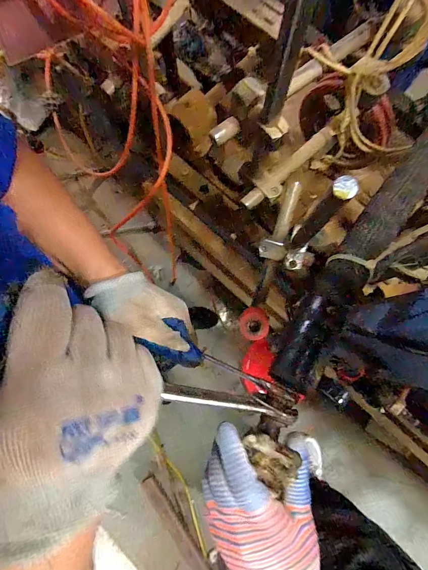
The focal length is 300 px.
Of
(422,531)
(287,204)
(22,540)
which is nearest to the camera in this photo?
(22,540)

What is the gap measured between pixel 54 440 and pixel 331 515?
764 mm

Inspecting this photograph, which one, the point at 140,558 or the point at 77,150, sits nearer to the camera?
the point at 77,150

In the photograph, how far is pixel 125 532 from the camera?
122.0 cm

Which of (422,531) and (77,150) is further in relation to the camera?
(422,531)

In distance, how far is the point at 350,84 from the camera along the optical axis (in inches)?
17.11

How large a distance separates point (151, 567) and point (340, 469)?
2.800ft

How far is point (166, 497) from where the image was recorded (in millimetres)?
1256

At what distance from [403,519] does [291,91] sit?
5.135ft

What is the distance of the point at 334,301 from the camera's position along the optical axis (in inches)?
20.25

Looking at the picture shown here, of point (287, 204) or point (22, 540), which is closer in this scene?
point (22, 540)

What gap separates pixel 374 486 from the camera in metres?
1.235

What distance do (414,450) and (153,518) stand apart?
107.7cm

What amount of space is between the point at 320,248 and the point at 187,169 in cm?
40.0

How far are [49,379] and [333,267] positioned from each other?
18.57 inches

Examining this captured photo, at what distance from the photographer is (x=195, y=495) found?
4.089 feet

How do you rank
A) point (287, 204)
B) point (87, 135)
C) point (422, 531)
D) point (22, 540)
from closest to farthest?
point (22, 540) → point (287, 204) → point (87, 135) → point (422, 531)

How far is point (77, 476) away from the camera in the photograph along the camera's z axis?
15.3 centimetres

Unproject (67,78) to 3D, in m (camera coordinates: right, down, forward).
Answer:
(-0.319, -0.448, 0.656)

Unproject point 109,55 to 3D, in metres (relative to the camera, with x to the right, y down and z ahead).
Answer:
(-0.206, -0.450, 0.593)

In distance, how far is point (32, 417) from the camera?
0.133 m

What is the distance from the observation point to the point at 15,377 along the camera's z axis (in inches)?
5.19

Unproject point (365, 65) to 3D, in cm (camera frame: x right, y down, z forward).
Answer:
(20.8, -30.0, 41.4)
